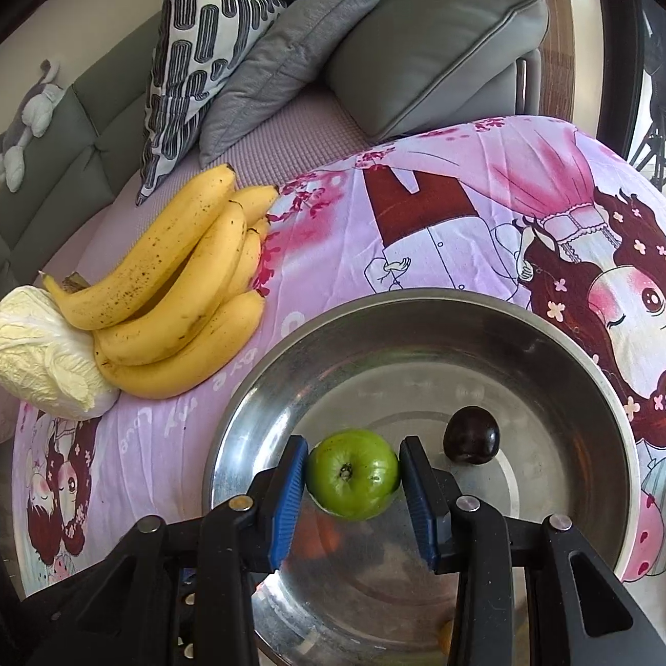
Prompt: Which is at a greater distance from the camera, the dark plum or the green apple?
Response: The farther one is the dark plum.

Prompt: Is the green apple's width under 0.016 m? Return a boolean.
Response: false

